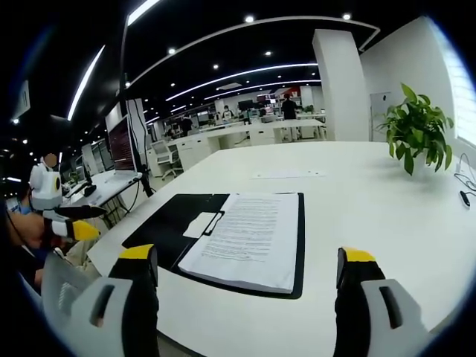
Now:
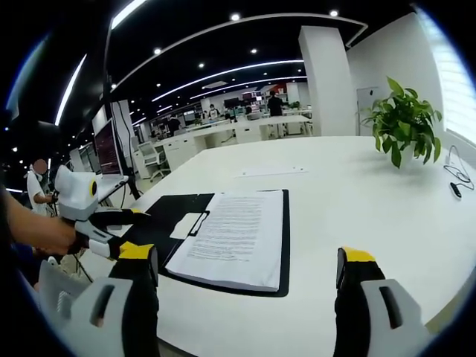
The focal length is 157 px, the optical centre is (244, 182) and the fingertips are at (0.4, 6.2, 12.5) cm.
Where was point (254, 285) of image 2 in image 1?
[268, 286]
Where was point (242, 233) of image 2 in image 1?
[258, 235]
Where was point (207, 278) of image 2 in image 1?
[221, 278]
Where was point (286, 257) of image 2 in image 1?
[301, 260]
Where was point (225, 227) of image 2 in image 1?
[240, 228]
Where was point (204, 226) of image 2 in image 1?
[218, 226]
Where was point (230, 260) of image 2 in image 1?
[245, 261]
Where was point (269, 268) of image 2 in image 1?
[284, 270]
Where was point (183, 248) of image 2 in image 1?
[197, 247]
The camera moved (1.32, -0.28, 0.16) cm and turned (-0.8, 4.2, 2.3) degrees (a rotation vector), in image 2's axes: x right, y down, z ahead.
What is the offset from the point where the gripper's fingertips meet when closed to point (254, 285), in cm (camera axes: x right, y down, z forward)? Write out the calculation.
Match in image 1: (268, 286)
Lens distortion: too large to triangulate
Depth by eye ≈ 20.2 cm
Right of the camera ≈ 1.6 cm
Down from the camera ≈ 15.8 cm
From the fingertips = (right, down, depth) − fingertips = (1.6, 15.8, 20.2) − (0.4, 6.2, 12.5) = (1.2, 9.6, 7.7) cm
Between the fingers? no
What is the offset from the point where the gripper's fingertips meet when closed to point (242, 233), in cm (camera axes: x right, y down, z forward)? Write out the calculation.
Match in image 1: (258, 235)
Lens distortion: small
With the camera's turn undone = (258, 235) rotated by (0.8, -4.2, -2.3) degrees = (248, 232)
Parallax in x = 248 − 242 = 6 px, too small to triangulate
Depth by eye ≈ 31.5 cm
Right of the camera ≈ -0.3 cm
Down from the camera ≈ 10.7 cm
From the fingertips = (right, down, depth) − fingertips = (-0.3, 10.7, 31.5) − (0.4, 6.2, 12.5) = (-0.7, 4.5, 19.0) cm
Between the fingers? no
